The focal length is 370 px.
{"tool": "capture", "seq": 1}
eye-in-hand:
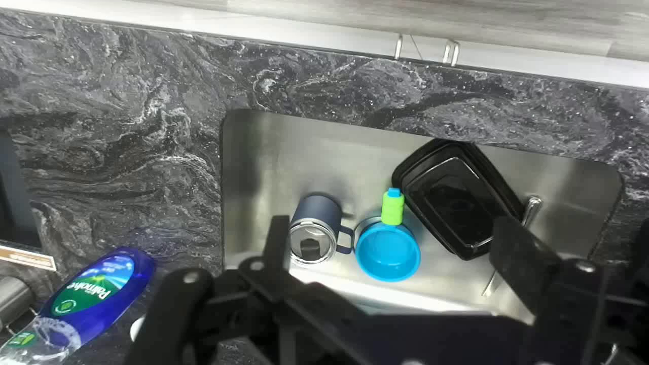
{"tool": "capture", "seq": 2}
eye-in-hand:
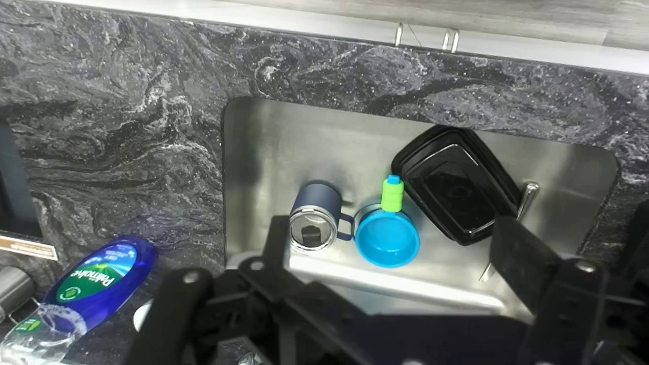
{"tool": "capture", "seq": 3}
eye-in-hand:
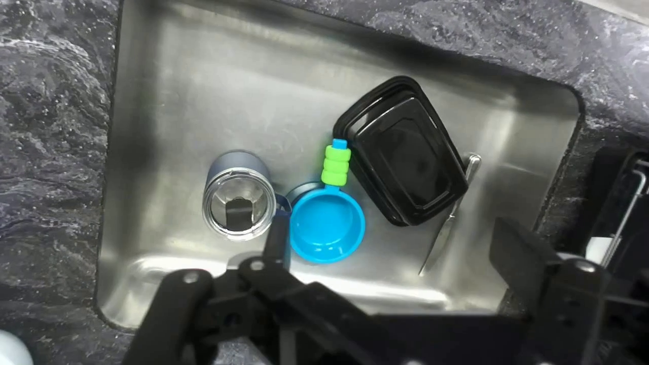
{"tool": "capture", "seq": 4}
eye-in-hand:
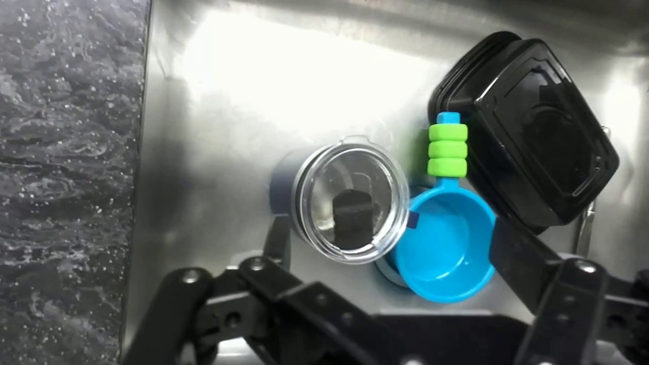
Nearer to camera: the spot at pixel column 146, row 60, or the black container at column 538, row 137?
The spot at pixel column 146, row 60.
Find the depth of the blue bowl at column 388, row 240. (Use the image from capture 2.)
72.7 cm.
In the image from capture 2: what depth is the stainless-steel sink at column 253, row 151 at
69.4 cm.
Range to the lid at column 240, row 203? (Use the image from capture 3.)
44.6 cm.
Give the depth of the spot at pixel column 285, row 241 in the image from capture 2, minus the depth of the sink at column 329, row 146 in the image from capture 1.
-52.1 cm.
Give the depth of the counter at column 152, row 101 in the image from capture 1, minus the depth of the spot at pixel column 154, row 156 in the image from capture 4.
20.1 cm.
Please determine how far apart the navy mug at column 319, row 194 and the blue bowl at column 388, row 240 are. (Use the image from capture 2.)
17.5 cm.
